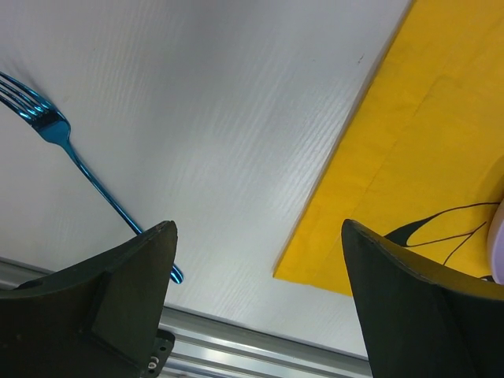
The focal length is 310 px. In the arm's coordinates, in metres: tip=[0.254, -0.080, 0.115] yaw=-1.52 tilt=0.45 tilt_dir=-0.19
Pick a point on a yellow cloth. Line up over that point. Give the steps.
Yellow cloth: at (419, 155)
Going straight down, the gripper lands at: (244, 159)
Error right in the picture ≈ 0.142 m
Error up in the picture ≈ -0.002 m
Picture right, in the arm's axes = (cos(yaw), sin(yaw)) = (cos(-1.52), sin(-1.52)) = (0.051, -0.999)
Picture up, in the arm's axes = (-sin(yaw), cos(yaw)) = (0.999, 0.051)
Move = error right × picture right + error up × picture up = 0.142 × (0.051, -0.999) + (-0.002) × (0.999, 0.051) = (0.005, -0.142) m
Goal = tip + move = (0.254, -0.080) + (0.005, -0.142) = (0.259, -0.222) m
Distance to move = √(0.005² + (-0.142)²) = 0.142 m
Lined up before moving (within 0.02 m)? 0.142 ≥ 0.02, so no
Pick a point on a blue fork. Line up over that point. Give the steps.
Blue fork: at (37, 110)
Going straight down, the gripper lands at: (244, 159)
Error right in the picture ≈ -0.144 m
Error up in the picture ≈ 0.043 m
Picture right, in the arm's axes = (cos(yaw), sin(yaw)) = (cos(-1.52), sin(-1.52)) = (0.051, -0.999)
Picture up, in the arm's axes = (-sin(yaw), cos(yaw)) = (0.999, 0.051)
Move = error right × picture right + error up × picture up = -0.144 × (0.051, -0.999) + 0.043 × (0.999, 0.051) = (0.036, 0.146) m
Goal = tip + move = (0.254, -0.080) + (0.036, 0.146) = (0.290, 0.066) m
Distance to move = √(0.036² + 0.146²) = 0.150 m
Lined up before moving (within 0.02 m)? 0.150 ≥ 0.02, so no
